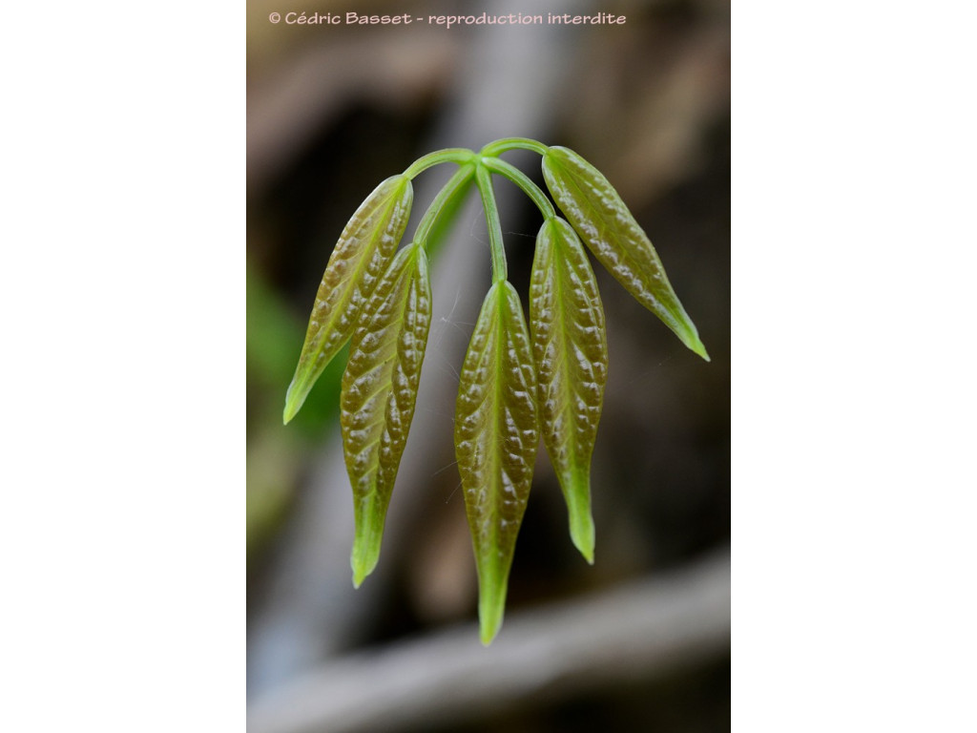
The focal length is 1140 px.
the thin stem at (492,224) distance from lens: 6.3 in
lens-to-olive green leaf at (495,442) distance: 6.2 in
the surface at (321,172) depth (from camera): 6.3 in
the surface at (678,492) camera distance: 6.4 in
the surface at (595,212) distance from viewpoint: 6.2 in
